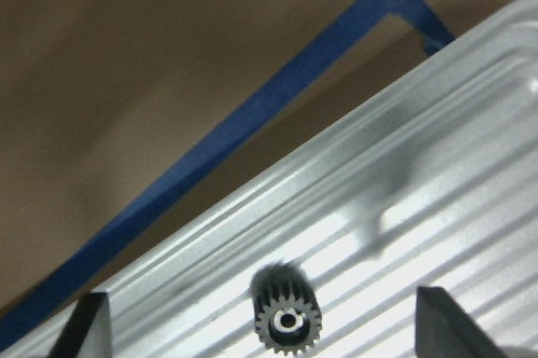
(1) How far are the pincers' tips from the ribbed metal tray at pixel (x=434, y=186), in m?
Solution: 0.068
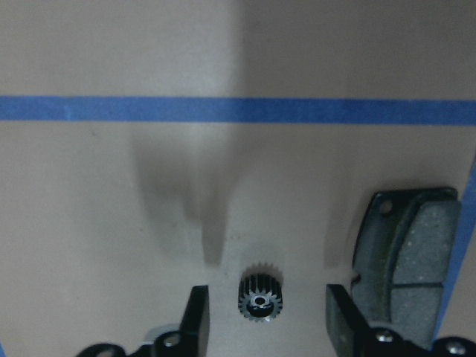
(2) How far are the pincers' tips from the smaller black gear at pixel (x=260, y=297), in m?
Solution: 0.008
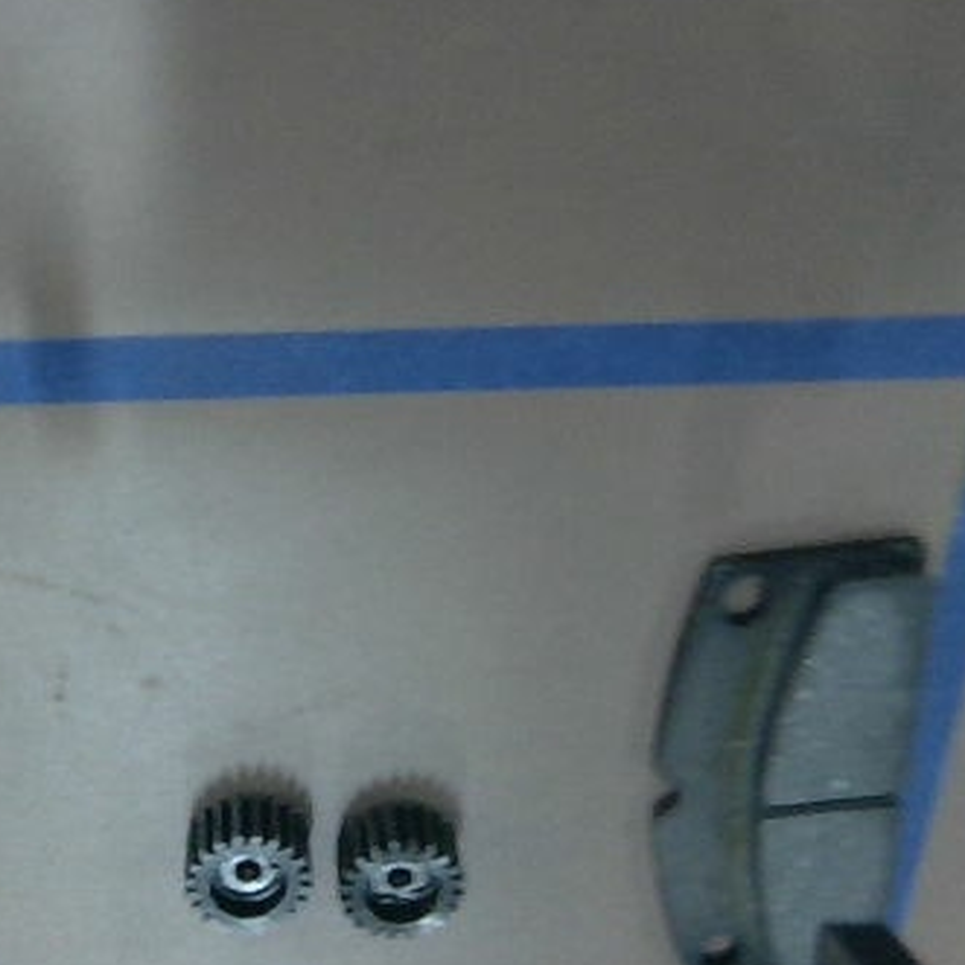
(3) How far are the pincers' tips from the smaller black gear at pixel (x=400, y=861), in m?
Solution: 0.065
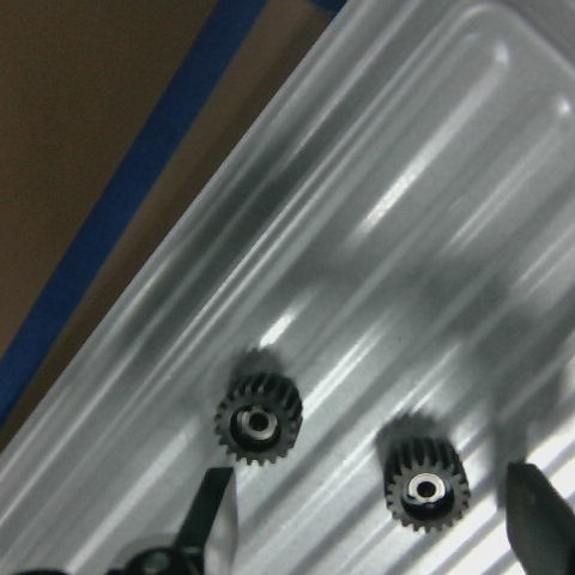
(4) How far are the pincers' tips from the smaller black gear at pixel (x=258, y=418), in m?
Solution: 0.040
